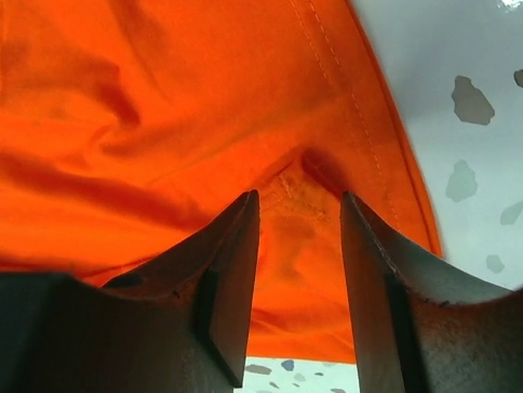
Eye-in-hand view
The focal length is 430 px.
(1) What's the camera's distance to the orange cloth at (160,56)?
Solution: 16.8 centimeters
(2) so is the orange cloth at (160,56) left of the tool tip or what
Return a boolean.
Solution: True
